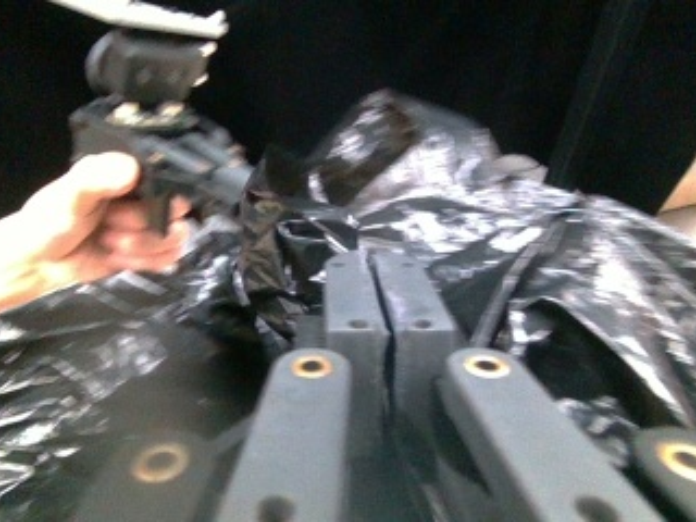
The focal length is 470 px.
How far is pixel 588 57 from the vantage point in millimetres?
1419

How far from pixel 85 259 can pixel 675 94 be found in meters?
1.45

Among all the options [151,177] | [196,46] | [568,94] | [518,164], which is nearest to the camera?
[151,177]

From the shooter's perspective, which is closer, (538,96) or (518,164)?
(538,96)

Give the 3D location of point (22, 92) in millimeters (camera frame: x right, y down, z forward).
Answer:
(-715, -371, 1000)

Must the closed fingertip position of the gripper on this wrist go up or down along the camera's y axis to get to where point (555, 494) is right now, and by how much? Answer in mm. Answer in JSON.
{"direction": "down", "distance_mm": 18}

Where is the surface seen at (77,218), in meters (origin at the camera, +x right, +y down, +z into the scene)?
(-0.151, -0.024, 0.255)

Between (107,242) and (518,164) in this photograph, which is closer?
(107,242)

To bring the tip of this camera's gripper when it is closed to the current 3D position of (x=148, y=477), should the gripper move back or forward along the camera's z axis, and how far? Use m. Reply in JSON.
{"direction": "back", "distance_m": 0.063}

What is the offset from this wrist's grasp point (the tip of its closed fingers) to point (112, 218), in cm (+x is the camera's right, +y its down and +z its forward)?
(-13.8, -3.0, 15.0)

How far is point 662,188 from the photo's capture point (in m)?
1.34

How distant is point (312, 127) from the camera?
1.39m

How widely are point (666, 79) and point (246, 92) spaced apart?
3.603 feet

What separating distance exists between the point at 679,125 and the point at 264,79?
1.09m

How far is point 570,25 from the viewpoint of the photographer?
4.641 ft

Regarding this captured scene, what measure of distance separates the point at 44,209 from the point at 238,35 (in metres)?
1.03

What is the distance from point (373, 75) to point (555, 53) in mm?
597

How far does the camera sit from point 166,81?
25.9 cm

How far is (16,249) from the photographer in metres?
0.27

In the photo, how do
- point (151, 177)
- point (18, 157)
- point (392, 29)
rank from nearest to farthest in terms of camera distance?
point (151, 177) → point (18, 157) → point (392, 29)

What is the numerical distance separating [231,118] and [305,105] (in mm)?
212

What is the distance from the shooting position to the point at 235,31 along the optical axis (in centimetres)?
113.2

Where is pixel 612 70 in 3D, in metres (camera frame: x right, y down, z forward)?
(0.753, -0.544, 1.371)

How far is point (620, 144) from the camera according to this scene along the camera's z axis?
4.699ft

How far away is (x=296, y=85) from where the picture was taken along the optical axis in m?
1.28

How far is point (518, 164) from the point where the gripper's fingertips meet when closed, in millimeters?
1847

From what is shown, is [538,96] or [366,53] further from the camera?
[538,96]
